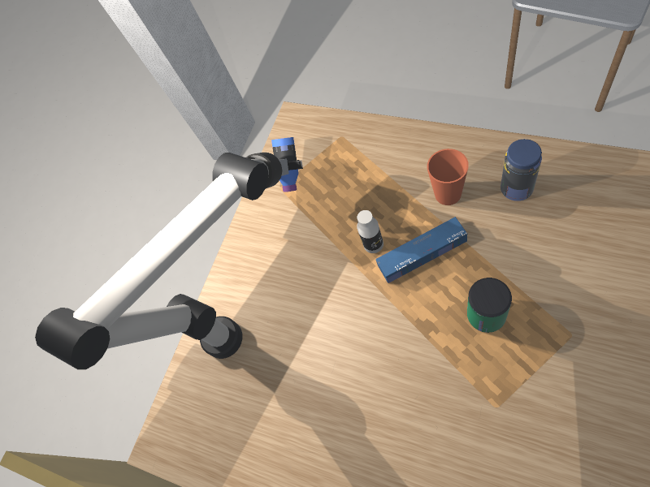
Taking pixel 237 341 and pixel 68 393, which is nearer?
pixel 237 341

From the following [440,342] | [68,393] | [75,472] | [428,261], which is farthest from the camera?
[68,393]

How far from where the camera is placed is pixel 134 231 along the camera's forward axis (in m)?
2.432

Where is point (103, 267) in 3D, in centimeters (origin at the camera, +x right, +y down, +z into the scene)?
(-100.0, 10.8, 238.6)

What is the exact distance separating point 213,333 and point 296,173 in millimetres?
368

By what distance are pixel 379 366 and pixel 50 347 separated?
58.4 cm

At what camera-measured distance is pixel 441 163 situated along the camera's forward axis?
110.7cm

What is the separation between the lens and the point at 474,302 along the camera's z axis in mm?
936

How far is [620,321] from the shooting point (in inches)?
38.32

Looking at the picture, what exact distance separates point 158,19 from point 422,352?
144.1 cm

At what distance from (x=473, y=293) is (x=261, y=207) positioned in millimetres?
546

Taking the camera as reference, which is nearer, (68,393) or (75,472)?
(75,472)

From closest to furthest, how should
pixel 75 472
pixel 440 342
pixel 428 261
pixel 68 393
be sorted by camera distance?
pixel 75 472 → pixel 440 342 → pixel 428 261 → pixel 68 393

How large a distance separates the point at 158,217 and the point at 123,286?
5.764ft

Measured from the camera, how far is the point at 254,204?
4.127 feet

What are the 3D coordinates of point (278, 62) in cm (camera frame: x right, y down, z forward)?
(-23.7, -91.8, 268.2)

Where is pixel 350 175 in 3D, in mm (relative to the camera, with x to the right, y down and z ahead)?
(60, -158, 1233)

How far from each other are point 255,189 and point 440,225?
412mm

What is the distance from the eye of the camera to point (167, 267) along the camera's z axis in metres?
0.802

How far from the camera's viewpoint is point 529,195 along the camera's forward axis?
110.0 centimetres

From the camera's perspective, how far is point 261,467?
1003 mm

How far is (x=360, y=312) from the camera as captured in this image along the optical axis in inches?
42.85

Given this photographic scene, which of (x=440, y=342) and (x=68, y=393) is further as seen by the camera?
(x=68, y=393)
